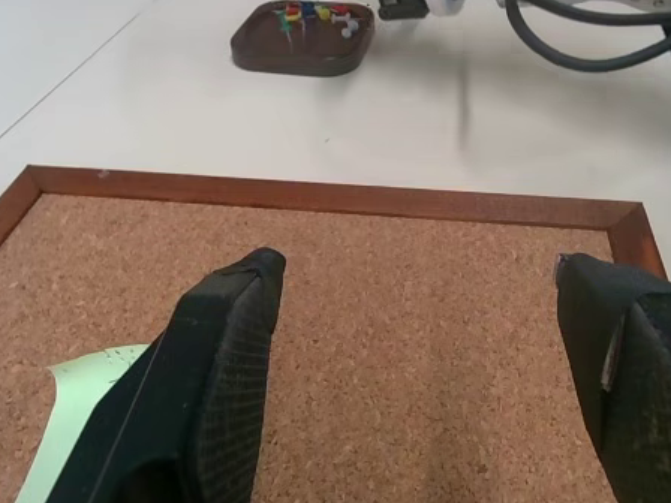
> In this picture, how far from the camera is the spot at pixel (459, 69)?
36.4 cm or so.
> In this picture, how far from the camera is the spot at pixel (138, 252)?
25.1 cm or so.
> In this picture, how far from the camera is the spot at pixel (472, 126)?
31.7 cm or so.
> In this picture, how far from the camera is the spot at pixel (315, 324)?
21.8 cm or so.
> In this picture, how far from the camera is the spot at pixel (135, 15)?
47.0 cm or so.
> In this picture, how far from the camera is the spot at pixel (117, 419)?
6.5 cm or so.
